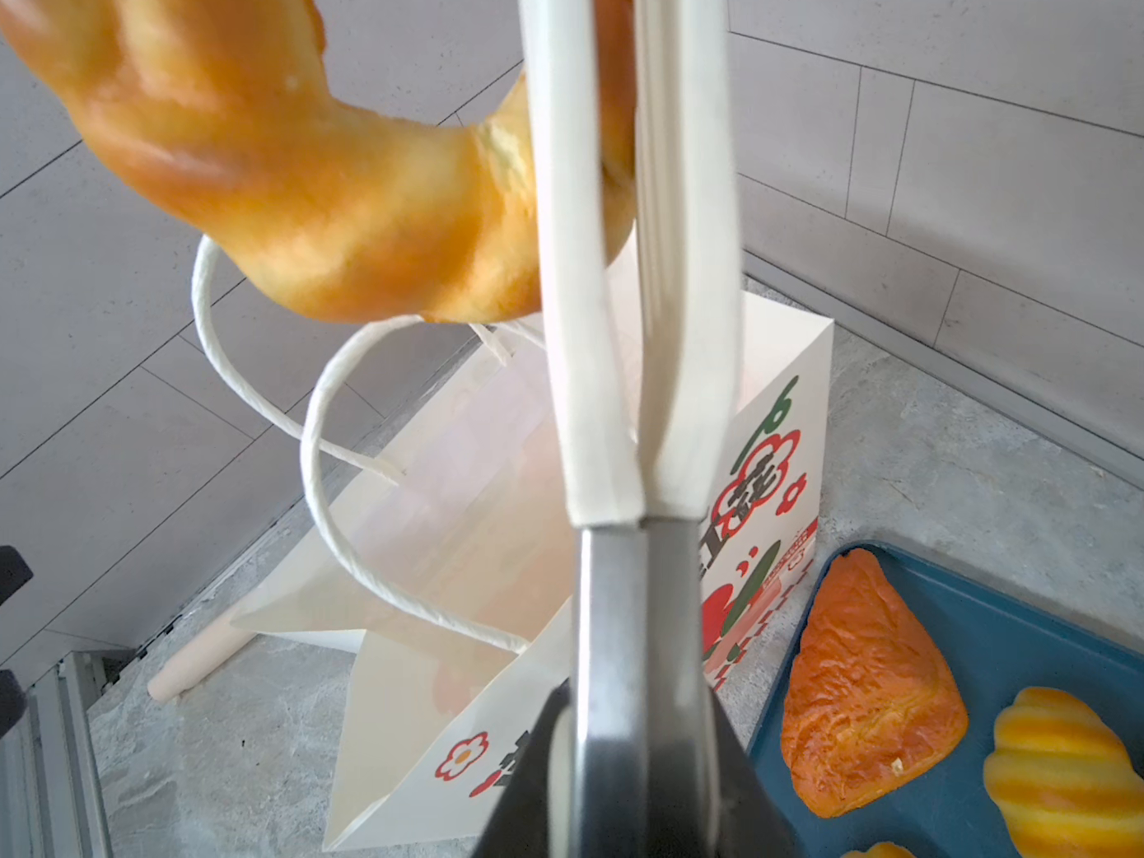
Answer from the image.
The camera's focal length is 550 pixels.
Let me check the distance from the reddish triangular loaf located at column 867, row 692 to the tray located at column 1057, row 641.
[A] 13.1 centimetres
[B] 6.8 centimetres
[A]
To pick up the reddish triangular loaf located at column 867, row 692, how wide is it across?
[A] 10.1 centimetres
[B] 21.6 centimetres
[A]
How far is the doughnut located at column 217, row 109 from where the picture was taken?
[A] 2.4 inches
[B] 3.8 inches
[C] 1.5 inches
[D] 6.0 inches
[B]
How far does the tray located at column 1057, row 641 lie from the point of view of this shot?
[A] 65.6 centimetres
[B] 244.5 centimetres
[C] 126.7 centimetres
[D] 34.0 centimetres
[D]
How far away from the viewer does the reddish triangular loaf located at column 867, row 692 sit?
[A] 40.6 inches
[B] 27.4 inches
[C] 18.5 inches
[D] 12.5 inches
[D]
